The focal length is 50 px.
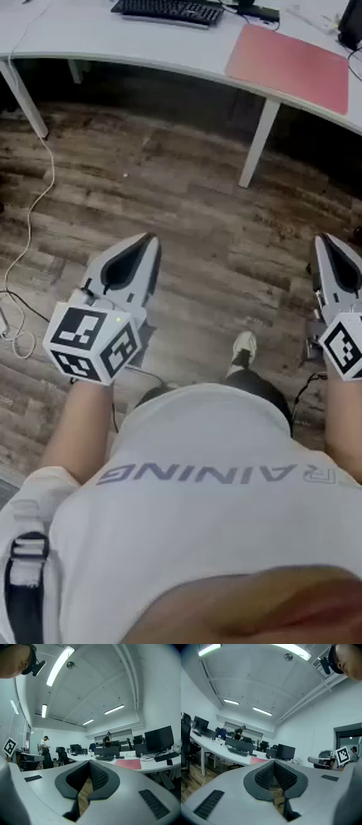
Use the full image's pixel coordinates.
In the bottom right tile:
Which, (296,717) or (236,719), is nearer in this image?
(296,717)

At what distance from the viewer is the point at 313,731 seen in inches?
52.65

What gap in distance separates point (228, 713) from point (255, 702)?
274.5 centimetres

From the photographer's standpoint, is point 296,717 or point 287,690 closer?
point 287,690

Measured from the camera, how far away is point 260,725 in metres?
4.35

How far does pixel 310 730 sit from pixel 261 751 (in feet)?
10.24

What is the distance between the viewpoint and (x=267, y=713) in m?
3.09

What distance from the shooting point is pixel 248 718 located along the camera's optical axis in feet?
13.64

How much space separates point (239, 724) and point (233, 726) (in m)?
0.81

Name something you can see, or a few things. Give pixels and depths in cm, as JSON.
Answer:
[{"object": "thin pink strip", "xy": [258, 759], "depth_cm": 111.4}]

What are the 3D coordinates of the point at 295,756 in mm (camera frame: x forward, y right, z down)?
(1757, 852, 822)

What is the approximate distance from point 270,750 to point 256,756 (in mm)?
414

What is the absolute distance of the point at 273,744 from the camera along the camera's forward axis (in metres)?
4.38

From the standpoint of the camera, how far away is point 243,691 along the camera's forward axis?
242.3cm

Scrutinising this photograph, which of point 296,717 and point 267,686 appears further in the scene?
point 296,717

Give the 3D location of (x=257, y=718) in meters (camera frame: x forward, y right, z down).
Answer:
(4.337, -1.216, -1.392)

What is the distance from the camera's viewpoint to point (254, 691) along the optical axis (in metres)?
2.37

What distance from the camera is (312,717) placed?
1485 mm
